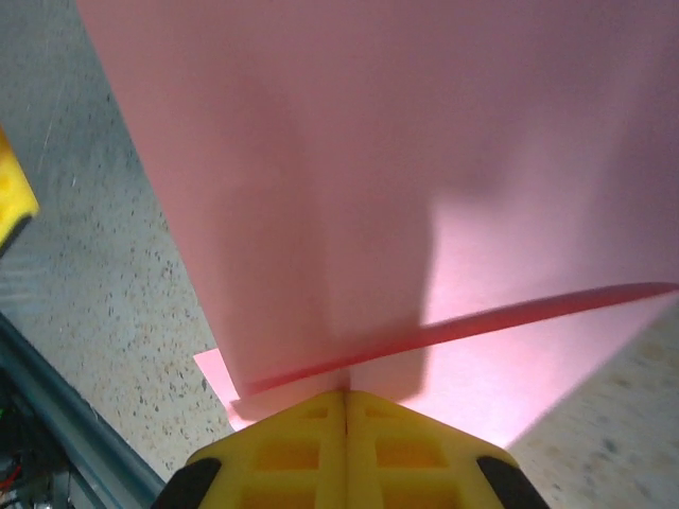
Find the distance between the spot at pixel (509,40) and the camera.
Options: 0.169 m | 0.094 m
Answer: 0.094 m
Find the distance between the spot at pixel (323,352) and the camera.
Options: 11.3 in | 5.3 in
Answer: 5.3 in
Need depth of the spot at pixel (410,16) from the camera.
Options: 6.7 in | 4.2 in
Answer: 4.2 in
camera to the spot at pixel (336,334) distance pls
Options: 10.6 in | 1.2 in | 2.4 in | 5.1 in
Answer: 5.1 in
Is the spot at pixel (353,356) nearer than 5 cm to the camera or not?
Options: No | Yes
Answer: No
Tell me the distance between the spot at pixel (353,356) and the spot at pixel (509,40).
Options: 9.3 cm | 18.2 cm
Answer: 9.3 cm
